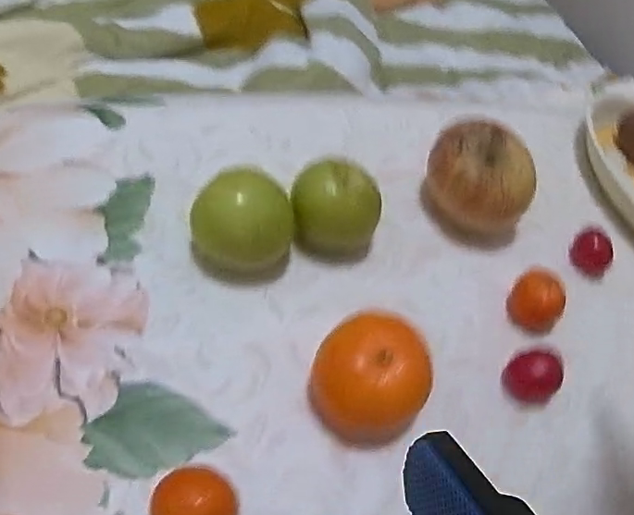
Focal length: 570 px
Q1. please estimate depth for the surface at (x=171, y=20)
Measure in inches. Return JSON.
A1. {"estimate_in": 28.7}

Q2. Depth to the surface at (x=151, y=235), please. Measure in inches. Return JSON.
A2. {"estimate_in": 12.5}

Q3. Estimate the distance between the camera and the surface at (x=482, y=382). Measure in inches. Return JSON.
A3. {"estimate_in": 12.2}

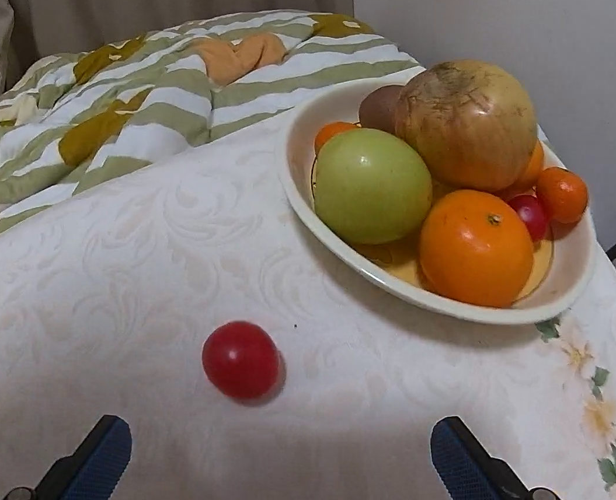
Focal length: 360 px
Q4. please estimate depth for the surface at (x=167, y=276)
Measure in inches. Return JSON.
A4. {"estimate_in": 7.1}

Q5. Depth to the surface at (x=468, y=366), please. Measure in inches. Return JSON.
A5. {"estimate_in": 6.1}

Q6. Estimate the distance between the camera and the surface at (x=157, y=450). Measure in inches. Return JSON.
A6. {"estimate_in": 5.0}

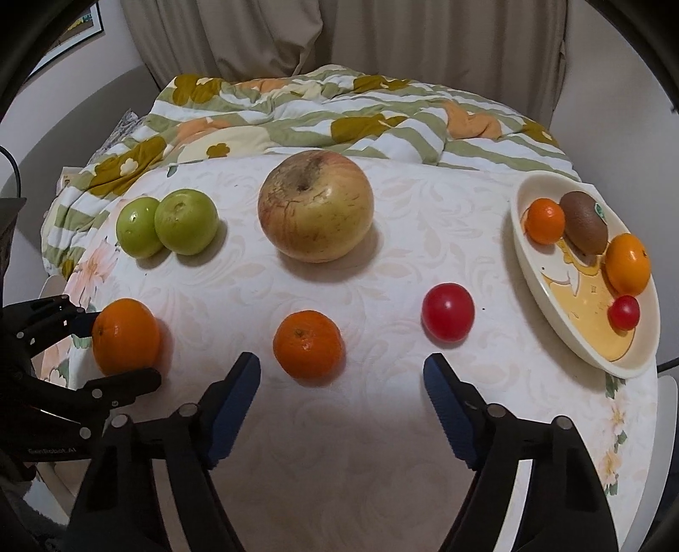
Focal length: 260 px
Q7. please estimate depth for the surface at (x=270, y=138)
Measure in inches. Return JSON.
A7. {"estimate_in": 22.5}

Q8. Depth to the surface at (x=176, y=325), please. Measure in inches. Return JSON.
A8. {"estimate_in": 6.3}

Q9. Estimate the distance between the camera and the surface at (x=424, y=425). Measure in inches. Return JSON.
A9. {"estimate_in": 4.8}

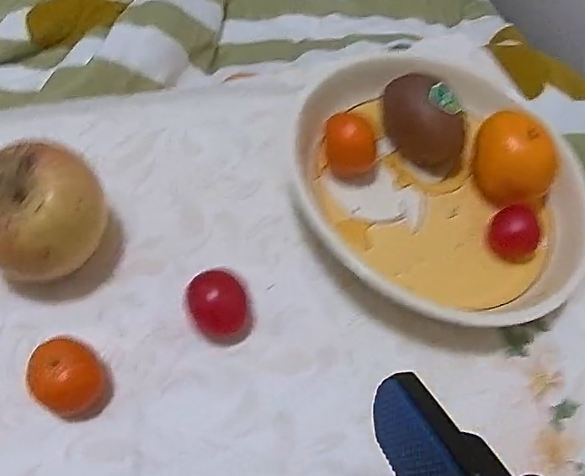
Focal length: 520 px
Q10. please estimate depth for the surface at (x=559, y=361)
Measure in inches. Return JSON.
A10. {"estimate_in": 10.5}

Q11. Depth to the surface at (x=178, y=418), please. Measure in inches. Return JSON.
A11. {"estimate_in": 8.9}

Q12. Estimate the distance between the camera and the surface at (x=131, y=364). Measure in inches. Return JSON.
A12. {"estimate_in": 9.3}

